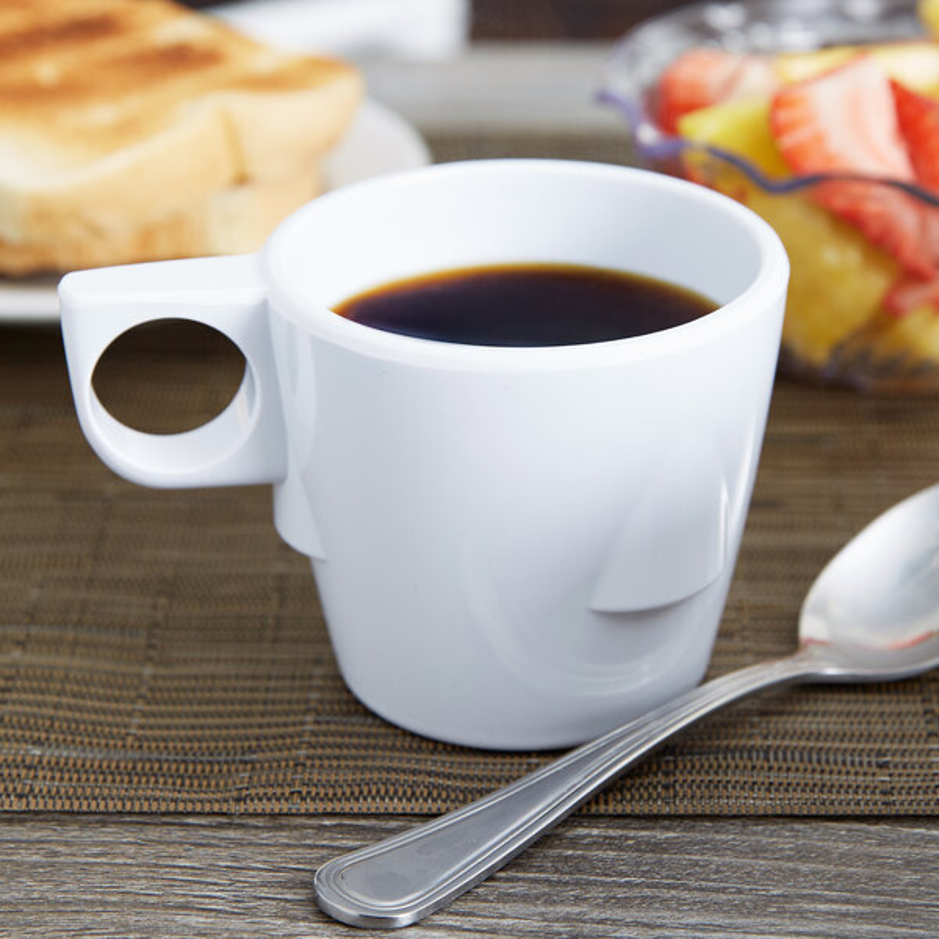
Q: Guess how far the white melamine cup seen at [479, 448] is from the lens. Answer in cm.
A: 30.6 cm
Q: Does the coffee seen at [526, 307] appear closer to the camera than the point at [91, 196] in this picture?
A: yes
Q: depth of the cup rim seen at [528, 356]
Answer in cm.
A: 29.8 cm
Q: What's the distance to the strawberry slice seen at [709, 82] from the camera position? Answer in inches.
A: 18.5 in
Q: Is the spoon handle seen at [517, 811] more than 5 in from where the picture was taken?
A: yes
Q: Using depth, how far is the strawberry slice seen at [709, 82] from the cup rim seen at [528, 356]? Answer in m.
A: 0.192 m
